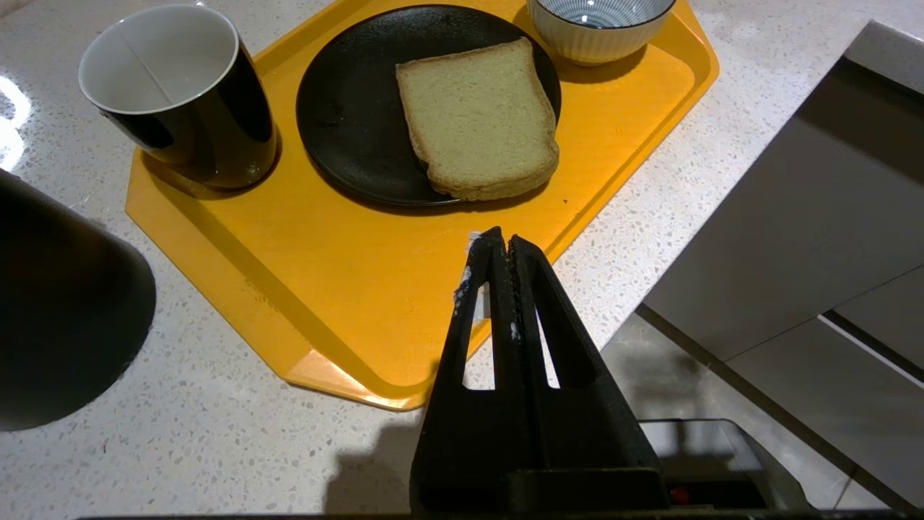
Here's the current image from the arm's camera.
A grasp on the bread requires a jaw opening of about 10.4 cm.
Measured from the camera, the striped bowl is 33.9 cm away.
